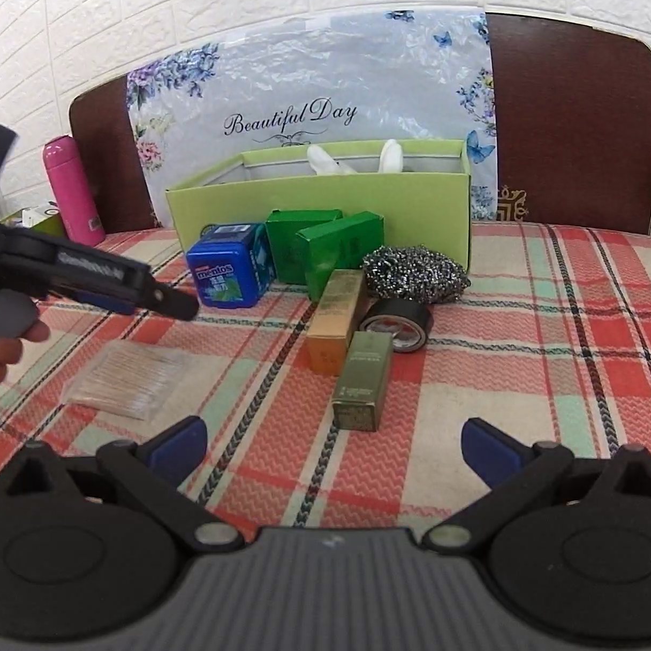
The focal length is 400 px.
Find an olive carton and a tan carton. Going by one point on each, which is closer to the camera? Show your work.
Olive carton: at (365, 380), depth: about 20.5 cm
Tan carton: at (334, 324), depth: about 23.7 cm
Depths: 20.5 < 23.7
Closer to the camera: olive carton
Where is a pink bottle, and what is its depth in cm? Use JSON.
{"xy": [72, 190], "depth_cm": 51.3}
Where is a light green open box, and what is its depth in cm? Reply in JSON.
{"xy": [332, 201], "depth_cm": 30.8}
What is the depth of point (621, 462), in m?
0.067
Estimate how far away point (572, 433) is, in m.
0.181
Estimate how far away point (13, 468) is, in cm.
6.1
